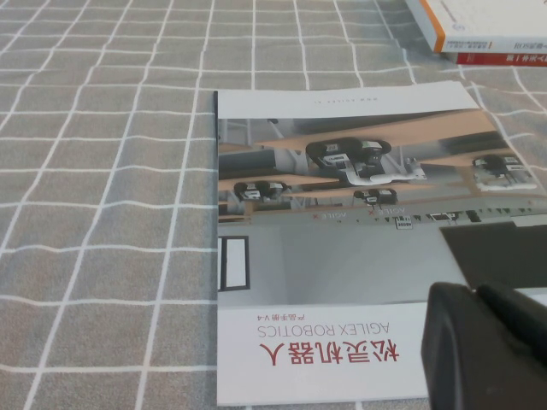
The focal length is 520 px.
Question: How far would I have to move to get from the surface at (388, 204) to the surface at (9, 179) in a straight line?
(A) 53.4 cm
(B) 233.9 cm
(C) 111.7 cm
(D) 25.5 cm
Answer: (D)

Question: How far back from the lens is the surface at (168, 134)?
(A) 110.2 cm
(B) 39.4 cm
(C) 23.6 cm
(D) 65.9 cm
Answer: (B)

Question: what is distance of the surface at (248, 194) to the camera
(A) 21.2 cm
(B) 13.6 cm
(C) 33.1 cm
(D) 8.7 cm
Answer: (C)

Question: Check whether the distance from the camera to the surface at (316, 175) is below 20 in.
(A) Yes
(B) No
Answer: (A)

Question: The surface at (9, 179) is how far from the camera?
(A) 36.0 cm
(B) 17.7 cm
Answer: (A)

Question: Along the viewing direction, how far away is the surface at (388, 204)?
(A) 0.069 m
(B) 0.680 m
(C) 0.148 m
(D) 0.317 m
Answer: (D)

